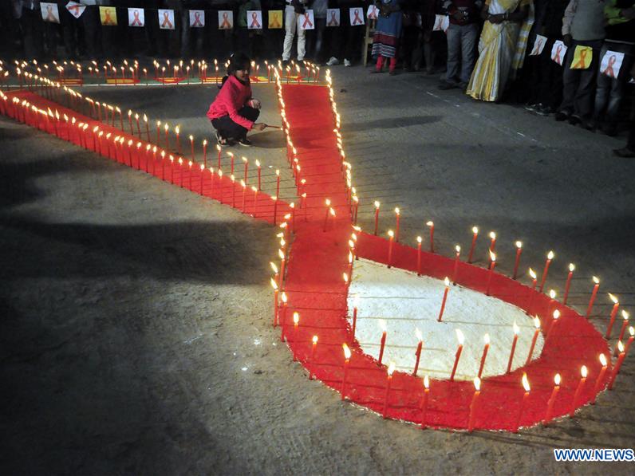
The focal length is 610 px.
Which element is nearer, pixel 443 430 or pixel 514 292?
pixel 443 430

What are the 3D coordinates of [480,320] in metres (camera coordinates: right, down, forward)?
(1.06, 0.54, 3.98)

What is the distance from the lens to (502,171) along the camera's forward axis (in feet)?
22.2

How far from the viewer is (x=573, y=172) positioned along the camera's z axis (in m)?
6.74

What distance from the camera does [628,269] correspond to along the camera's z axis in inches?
187

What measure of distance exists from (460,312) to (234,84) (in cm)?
438

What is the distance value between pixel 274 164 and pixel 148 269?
8.78 feet

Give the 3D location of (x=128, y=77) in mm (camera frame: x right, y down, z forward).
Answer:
(-3396, -2874, 10979)

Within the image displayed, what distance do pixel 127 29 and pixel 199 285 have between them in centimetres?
949

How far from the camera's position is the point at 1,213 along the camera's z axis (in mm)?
5386

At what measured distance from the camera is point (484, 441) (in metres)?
3.02

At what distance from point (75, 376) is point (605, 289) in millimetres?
3632

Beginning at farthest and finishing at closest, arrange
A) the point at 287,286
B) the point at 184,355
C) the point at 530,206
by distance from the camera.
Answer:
the point at 530,206 > the point at 287,286 > the point at 184,355

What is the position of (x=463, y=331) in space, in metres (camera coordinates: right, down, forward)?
(0.92, 0.59, 3.86)

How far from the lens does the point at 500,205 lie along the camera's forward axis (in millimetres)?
5885

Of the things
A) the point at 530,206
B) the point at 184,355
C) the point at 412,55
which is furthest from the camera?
the point at 412,55

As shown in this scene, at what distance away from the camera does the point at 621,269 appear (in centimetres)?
476

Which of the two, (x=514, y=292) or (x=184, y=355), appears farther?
(x=514, y=292)

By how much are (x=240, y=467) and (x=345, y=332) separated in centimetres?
127

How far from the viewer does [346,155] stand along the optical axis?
7190 mm

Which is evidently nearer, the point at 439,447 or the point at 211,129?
the point at 439,447

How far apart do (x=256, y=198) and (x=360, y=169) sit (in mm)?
1459

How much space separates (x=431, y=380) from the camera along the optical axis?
11.3 feet
